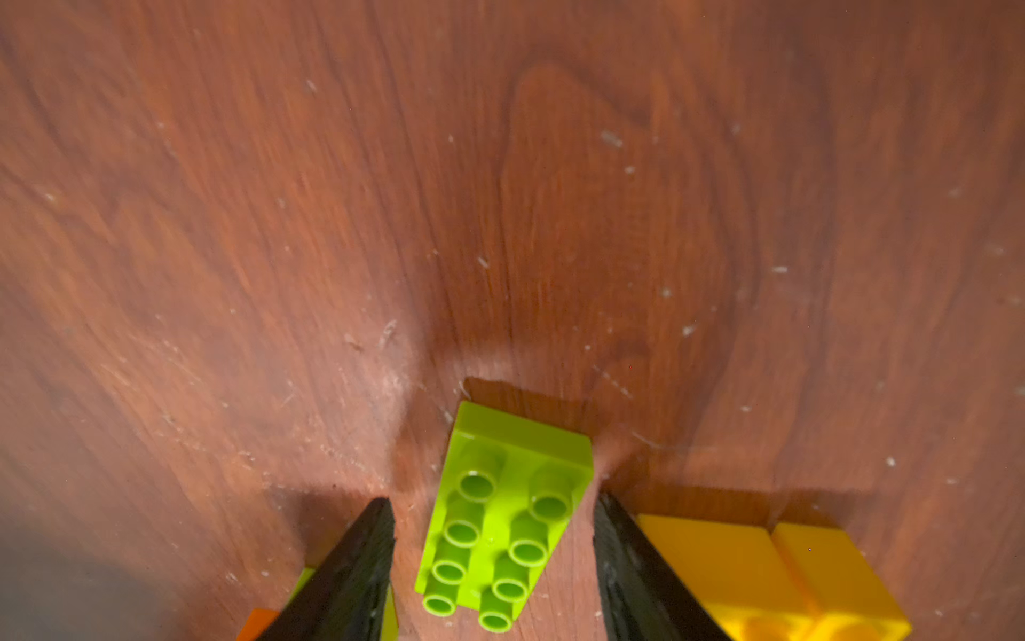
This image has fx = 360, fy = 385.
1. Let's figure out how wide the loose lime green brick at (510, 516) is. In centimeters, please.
3.0 centimeters
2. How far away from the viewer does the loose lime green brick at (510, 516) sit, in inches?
3.3 inches
